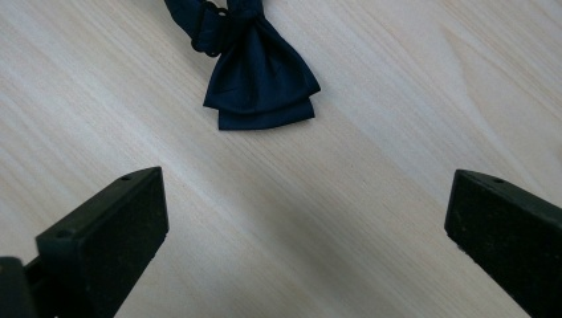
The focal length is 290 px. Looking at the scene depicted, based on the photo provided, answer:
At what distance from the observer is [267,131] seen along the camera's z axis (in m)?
0.15

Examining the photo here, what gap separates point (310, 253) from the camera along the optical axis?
0.15 meters

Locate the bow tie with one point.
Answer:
(256, 73)

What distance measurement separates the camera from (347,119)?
0.15 metres

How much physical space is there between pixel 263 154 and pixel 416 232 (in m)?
0.09

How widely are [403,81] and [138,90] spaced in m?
0.14

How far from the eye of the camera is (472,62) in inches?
5.89

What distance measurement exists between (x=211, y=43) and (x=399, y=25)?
97 mm

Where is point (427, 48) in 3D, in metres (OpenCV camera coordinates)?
(0.077, -0.058, 0.150)

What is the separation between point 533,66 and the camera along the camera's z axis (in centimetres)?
15.0

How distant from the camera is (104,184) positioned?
5.82 inches

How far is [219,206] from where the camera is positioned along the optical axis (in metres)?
0.15

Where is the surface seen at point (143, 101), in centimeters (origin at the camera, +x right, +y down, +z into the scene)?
(-7.1, -3.0, 14.8)

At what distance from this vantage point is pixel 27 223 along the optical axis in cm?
14.8

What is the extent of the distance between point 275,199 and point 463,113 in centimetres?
10.8
